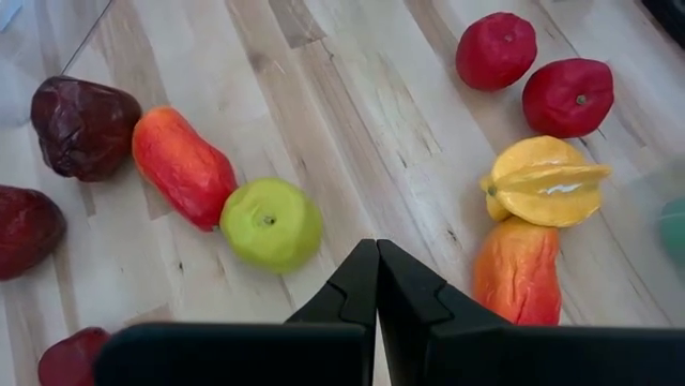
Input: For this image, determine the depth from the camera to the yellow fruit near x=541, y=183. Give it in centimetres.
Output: roughly 25.2 centimetres
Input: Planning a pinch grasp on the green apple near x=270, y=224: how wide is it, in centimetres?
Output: roughly 7.1 centimetres
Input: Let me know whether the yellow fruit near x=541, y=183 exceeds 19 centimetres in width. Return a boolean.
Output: false
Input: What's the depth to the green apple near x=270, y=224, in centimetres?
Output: roughly 23.9 centimetres
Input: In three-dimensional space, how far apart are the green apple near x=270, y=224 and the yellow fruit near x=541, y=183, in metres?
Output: roughly 0.196 metres
